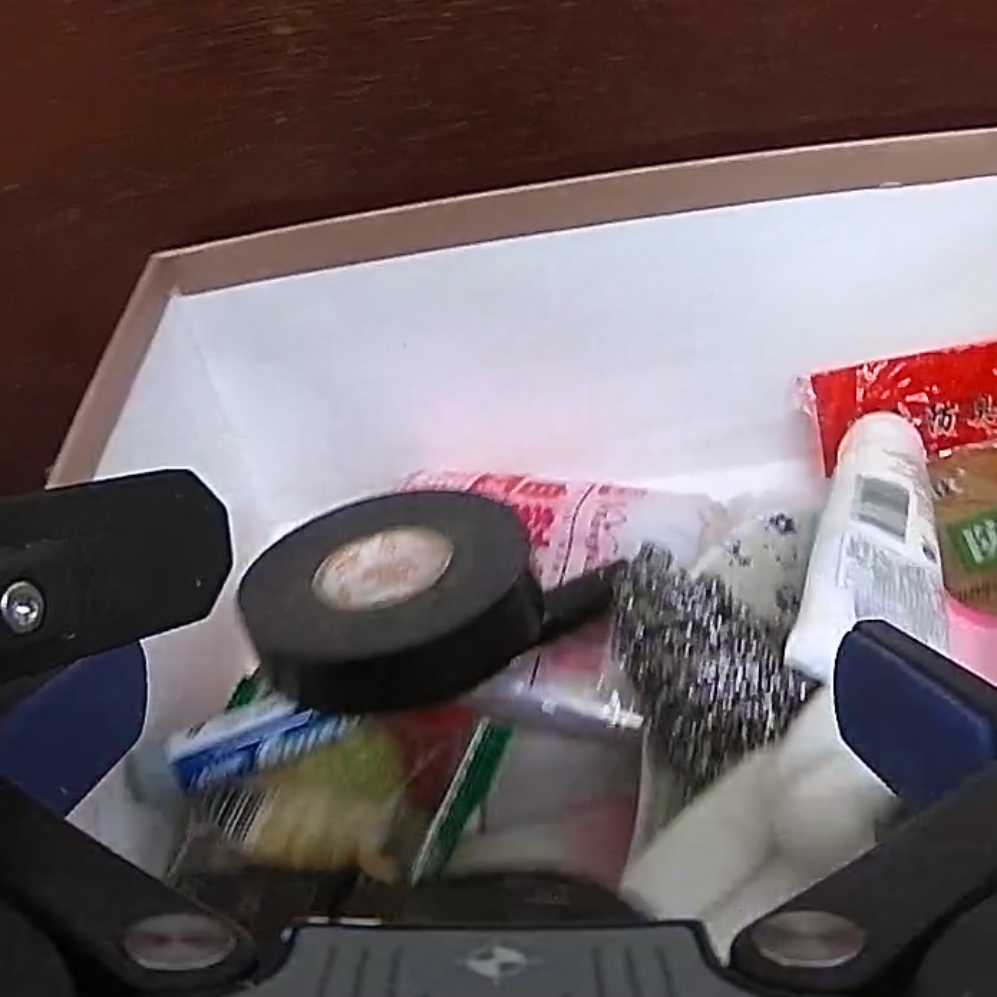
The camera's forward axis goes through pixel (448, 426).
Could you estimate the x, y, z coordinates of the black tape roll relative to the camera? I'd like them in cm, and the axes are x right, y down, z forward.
[-2.5, 5.5, 25.3]
